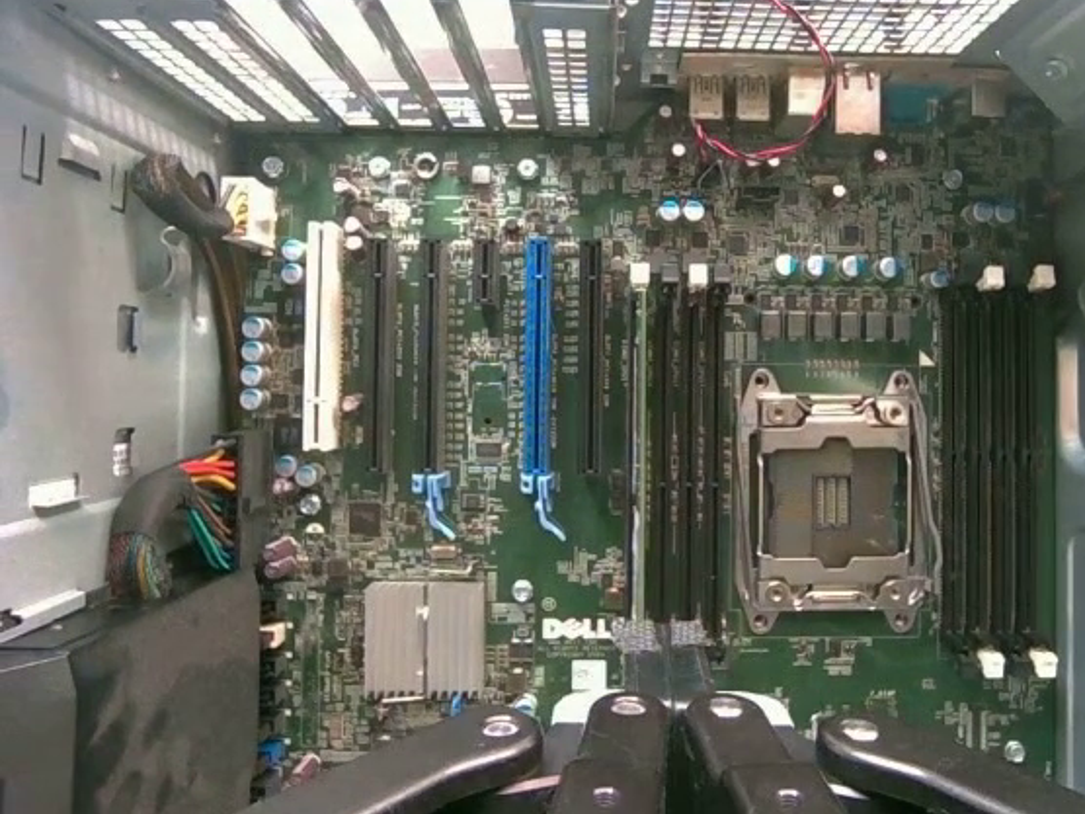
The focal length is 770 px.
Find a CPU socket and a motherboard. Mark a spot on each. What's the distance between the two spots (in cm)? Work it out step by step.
CPU socket: at (834, 533), depth ≈ 30.1 cm
Motherboard: at (578, 387), depth ≈ 30.0 cm
Difference across the image ≈ 11.5 cm
Depth difference = 30.1 - 30.0 = 0.1 cm
Total distance = sqrt(difference across the image^2 + depth difference^2) = sqrt(11.5^2 + 0.1^2) = 11.5 cm
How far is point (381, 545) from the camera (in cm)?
29.8
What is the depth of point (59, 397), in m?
0.209
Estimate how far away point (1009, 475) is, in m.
0.304
